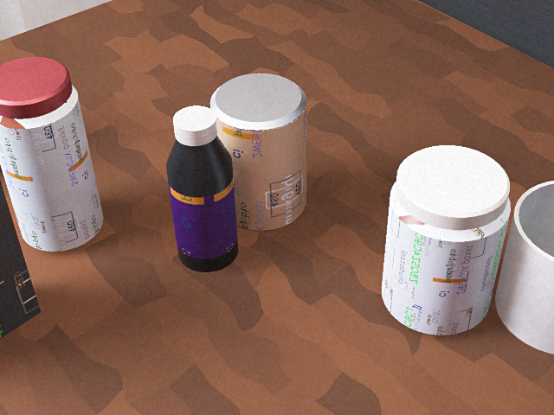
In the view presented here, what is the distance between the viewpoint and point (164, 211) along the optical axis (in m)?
0.715

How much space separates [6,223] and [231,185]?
16.0cm

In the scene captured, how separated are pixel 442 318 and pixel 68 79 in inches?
12.35

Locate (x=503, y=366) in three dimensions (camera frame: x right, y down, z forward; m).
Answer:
(0.157, 0.110, 0.587)

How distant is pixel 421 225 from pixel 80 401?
257 mm

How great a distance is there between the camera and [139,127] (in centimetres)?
80.5

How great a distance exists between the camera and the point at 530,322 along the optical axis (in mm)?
588

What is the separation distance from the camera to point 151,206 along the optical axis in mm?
720

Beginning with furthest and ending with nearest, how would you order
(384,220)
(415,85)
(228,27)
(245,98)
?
1. (228,27)
2. (415,85)
3. (384,220)
4. (245,98)

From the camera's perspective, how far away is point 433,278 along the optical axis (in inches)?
22.27

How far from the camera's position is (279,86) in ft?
2.152

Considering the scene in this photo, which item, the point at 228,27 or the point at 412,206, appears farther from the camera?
the point at 228,27

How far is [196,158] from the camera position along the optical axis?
59.5 cm

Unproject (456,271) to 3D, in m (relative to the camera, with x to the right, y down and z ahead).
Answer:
(0.118, 0.042, 0.558)

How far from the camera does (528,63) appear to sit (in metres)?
0.876

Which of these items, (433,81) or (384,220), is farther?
(433,81)

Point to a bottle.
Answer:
(202,192)

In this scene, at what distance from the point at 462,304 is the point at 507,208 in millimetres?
74
